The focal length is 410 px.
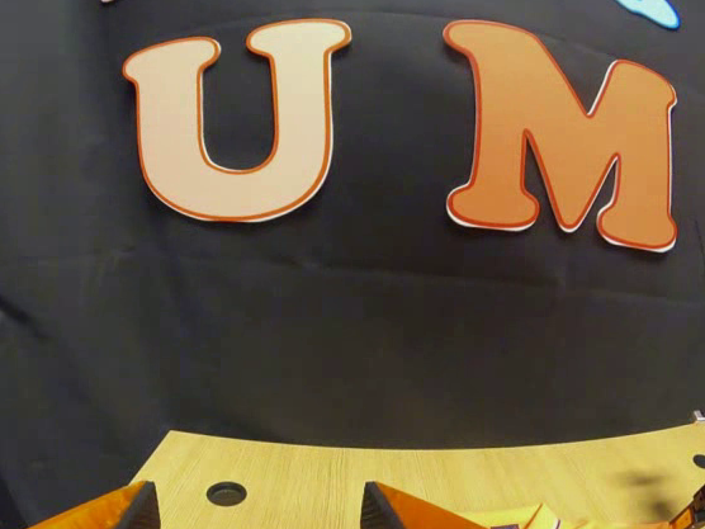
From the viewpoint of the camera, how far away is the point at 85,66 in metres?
0.482

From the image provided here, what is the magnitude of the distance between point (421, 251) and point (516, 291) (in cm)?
14.6

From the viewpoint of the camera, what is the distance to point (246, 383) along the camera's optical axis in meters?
0.597

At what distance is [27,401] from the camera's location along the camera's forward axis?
462 millimetres

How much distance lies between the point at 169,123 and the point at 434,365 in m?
0.551

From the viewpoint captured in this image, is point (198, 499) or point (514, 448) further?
point (514, 448)

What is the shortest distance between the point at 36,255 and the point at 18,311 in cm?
10.6

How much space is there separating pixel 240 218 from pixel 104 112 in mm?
310

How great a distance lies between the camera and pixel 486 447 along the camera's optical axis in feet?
1.968

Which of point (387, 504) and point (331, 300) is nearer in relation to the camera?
point (387, 504)

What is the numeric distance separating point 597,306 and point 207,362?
0.598m

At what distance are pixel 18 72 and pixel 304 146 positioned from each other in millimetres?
500

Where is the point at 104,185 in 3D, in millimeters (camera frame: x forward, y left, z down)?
(531, 370, -152)

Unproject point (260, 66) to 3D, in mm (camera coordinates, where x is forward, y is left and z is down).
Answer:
(482, 105, -309)

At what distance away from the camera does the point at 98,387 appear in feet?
1.747

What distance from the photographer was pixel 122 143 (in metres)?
0.532

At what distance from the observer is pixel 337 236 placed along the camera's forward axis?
20.91 inches

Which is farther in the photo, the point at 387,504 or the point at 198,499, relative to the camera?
the point at 198,499

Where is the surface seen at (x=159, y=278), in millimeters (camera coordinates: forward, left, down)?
(569, 293, 19)

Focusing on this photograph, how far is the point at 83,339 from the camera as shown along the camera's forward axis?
1.699 feet

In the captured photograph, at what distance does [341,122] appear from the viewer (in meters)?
0.492
